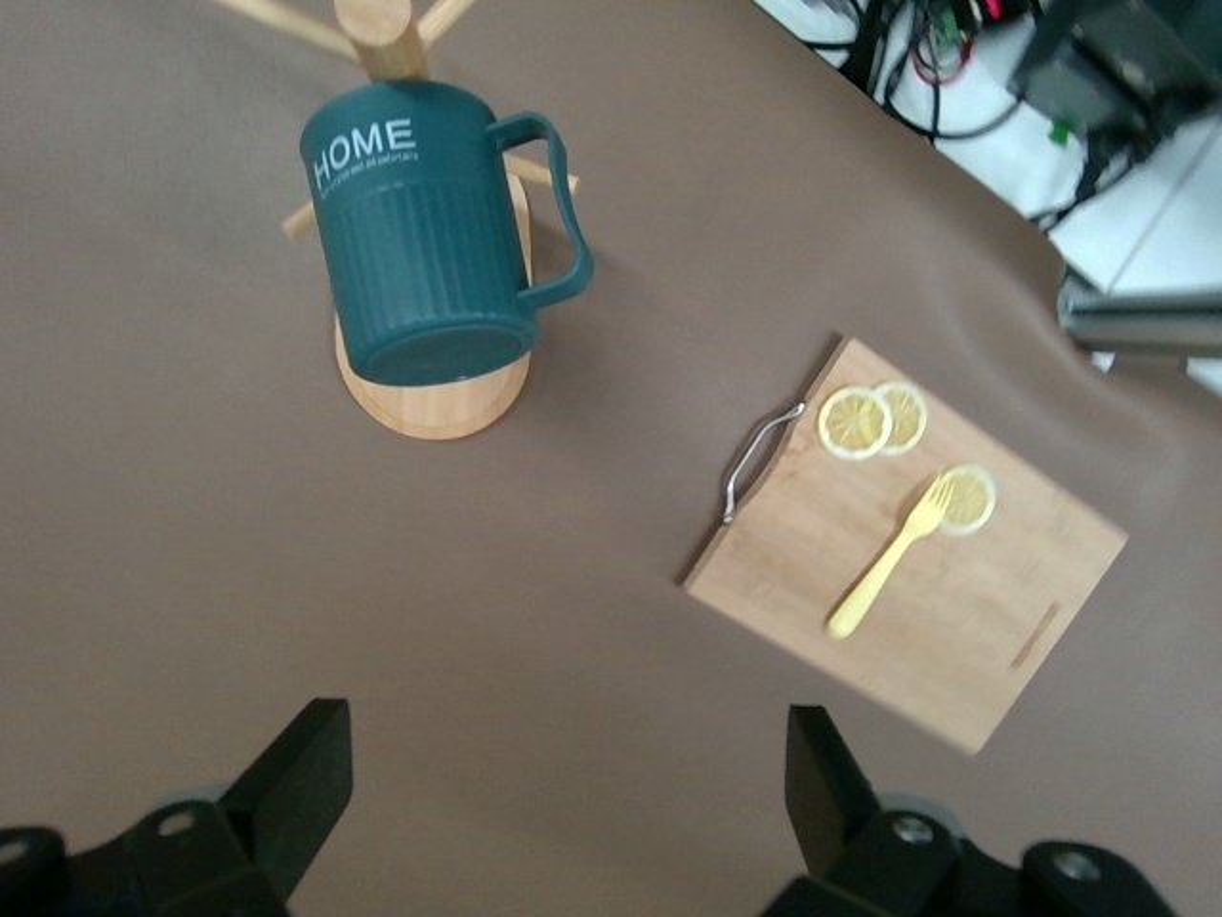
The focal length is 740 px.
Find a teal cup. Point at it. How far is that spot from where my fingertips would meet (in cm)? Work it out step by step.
Where the fingertips would meet: pixel (570, 746), depth ≈ 16.4 cm
Teal cup: pixel (405, 170), depth ≈ 27.2 cm
Forward = object depth - fingertip depth = 27.2 - 16.4 = 10.8 cm
Right of the fingertips ≈ -6.8 cm
Down from the fingertips ≈ -17.1 cm
Total distance = √(forward² + right² + down²) = √(10.8² + (-6.8)² + (-17.1)²) = 21.3 cm
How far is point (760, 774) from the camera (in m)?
0.66
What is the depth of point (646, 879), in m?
0.66
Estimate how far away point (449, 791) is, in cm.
60.8
